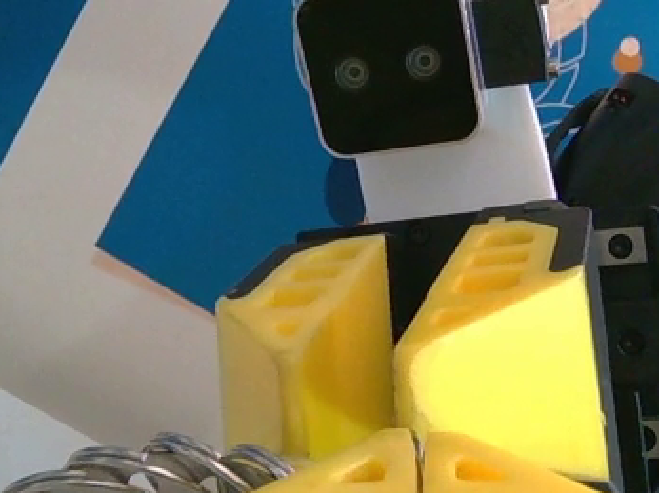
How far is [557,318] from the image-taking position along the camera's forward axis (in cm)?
11.4

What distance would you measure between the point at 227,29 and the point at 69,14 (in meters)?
0.143

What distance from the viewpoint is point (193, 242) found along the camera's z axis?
2.335 ft

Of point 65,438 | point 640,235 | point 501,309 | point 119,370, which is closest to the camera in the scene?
point 501,309

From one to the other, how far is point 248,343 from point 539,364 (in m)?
0.046

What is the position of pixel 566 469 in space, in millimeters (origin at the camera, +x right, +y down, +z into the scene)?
(36, 34, 112)

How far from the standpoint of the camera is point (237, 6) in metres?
0.665

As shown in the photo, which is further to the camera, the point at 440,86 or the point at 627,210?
the point at 627,210

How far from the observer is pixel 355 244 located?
0.548ft

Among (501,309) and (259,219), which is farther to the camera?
(259,219)

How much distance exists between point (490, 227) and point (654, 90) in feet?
0.379

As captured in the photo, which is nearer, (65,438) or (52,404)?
(65,438)

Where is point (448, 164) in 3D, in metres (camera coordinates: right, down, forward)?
(0.030, -0.021, 0.188)

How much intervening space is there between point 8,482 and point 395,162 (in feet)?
1.697

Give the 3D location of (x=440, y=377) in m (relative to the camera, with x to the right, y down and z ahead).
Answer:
(0.015, 0.018, 0.104)

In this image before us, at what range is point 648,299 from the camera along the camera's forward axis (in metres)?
0.175

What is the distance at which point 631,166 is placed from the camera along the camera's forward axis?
23.2 centimetres

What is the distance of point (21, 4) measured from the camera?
0.688 metres

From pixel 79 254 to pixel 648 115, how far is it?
599 millimetres

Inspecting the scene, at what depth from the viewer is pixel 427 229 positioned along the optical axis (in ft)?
0.600

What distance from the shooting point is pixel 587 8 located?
0.628 meters

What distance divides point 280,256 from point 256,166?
527mm

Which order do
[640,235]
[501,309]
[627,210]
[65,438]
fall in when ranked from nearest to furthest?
[501,309]
[640,235]
[627,210]
[65,438]
